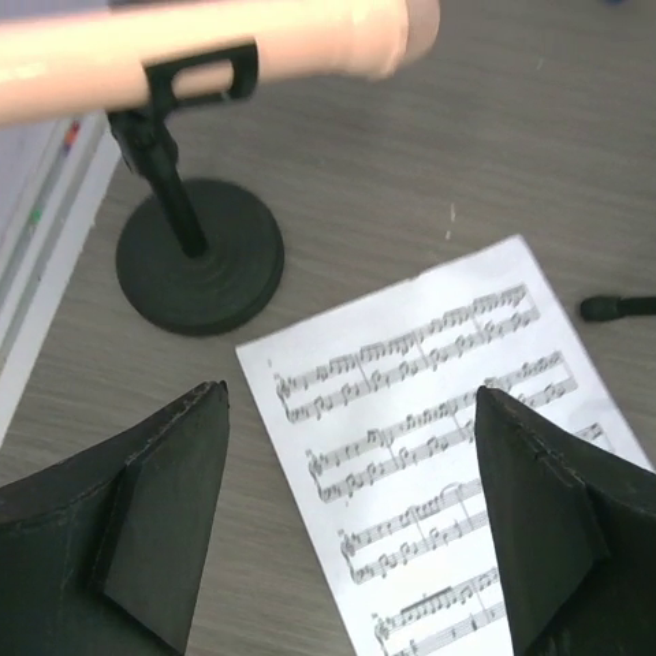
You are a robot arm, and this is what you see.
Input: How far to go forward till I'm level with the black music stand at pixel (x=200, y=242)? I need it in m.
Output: ~0.199 m.
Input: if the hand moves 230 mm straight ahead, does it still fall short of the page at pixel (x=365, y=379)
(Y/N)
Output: N.
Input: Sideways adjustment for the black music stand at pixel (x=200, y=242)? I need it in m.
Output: 0.098 m left.
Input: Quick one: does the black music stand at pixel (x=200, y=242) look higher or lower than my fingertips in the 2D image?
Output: Higher.
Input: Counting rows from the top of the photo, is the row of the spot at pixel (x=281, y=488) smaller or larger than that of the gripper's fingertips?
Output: Larger.
